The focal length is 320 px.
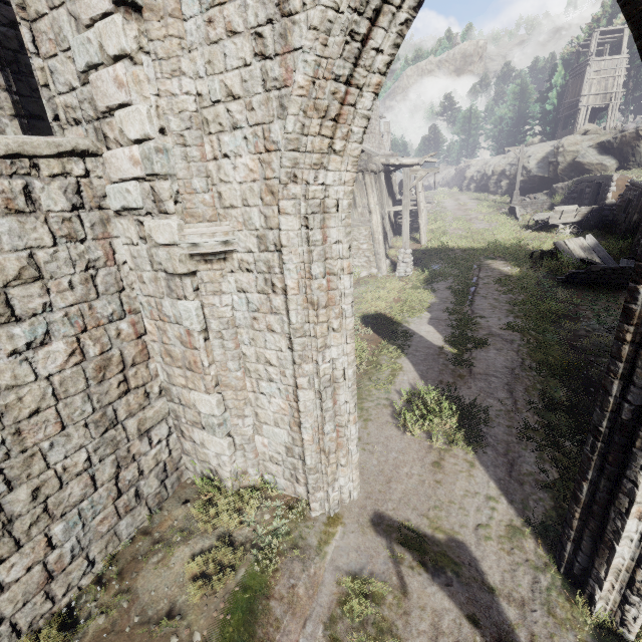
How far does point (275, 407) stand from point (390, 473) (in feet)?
8.58

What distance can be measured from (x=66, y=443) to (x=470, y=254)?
18.0m

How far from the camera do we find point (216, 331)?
16.7ft

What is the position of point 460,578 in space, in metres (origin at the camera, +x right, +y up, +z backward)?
(1.96, -3.61, -4.50)

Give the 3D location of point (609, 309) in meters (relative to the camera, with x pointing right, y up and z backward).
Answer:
(9.49, 0.38, -10.56)

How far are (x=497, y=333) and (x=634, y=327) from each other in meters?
7.19

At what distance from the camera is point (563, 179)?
2831cm

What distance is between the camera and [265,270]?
451 cm

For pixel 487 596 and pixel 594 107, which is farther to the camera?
pixel 594 107

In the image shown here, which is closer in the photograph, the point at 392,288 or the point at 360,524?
the point at 360,524

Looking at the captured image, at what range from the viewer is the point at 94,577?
520cm

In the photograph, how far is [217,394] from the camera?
5.37 meters

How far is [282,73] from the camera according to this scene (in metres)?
3.50

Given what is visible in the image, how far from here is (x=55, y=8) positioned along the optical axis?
4027 millimetres

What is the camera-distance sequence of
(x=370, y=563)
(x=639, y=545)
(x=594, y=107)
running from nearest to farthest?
1. (x=639, y=545)
2. (x=370, y=563)
3. (x=594, y=107)

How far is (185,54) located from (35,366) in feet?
14.3

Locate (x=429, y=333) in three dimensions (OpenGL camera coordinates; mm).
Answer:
(3507, -404, -10344)

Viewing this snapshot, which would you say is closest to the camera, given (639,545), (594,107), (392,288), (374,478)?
(639,545)

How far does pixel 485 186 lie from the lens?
1636 inches

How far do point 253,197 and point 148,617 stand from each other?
6.12m

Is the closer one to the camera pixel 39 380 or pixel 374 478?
pixel 39 380

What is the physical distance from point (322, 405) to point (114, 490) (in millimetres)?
3853

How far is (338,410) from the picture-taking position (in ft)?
16.3
